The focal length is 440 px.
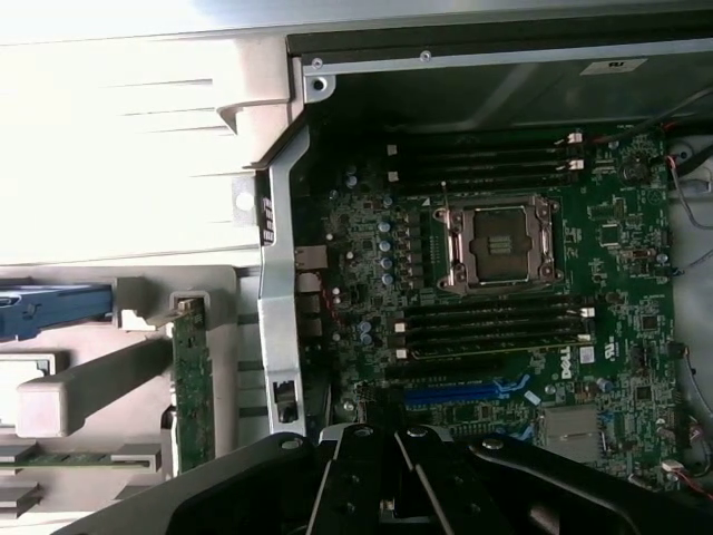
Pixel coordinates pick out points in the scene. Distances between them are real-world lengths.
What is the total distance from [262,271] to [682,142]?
1.217 feet

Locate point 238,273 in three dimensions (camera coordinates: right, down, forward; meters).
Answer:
(-0.098, 0.001, 0.369)

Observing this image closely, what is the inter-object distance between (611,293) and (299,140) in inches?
11.22

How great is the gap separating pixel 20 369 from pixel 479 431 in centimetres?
37.4

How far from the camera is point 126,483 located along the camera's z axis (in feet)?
1.205

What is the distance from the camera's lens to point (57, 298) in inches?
10.42

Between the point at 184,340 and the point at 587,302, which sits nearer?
the point at 184,340

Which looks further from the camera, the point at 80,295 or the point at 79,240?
the point at 79,240

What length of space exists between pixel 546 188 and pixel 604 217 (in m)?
0.053

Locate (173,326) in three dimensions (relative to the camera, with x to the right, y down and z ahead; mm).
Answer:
(-118, 34, 284)

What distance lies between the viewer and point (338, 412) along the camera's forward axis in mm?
354

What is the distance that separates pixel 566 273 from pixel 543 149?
101 mm

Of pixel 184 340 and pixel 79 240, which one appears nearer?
pixel 184 340

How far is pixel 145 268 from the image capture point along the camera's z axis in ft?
1.195

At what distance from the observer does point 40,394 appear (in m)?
0.225

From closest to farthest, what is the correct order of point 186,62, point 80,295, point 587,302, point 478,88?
point 478,88 < point 80,295 < point 587,302 < point 186,62

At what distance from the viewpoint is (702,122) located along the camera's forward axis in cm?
34.8

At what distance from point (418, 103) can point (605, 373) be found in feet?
0.866

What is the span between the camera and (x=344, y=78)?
0.202m

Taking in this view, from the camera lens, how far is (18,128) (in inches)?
14.33

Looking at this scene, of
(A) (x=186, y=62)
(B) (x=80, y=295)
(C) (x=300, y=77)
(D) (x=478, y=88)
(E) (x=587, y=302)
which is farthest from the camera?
(A) (x=186, y=62)

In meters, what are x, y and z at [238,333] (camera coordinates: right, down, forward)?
(-0.098, 0.051, 0.370)

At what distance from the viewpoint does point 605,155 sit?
35.1 cm
